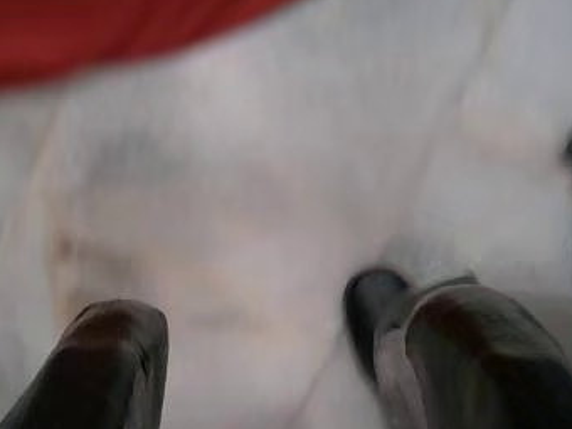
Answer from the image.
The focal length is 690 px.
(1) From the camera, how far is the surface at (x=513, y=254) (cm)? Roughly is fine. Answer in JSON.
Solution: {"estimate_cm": 63}
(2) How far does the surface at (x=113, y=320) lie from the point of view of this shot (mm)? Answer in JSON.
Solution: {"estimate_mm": 85}
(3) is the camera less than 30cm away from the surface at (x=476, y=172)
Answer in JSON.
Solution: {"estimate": false}
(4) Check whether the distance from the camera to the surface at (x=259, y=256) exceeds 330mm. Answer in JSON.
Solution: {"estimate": true}
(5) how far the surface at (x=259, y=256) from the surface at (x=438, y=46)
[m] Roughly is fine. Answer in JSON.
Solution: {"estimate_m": 0.24}
